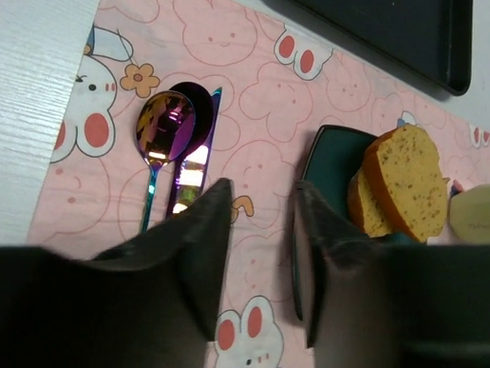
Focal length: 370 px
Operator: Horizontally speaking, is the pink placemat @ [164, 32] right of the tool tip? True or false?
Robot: False.
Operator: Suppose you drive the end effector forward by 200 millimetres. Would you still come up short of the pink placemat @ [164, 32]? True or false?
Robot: False.
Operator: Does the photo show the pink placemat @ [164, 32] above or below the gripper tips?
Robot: Above.
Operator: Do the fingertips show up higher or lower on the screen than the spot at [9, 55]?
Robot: Lower.
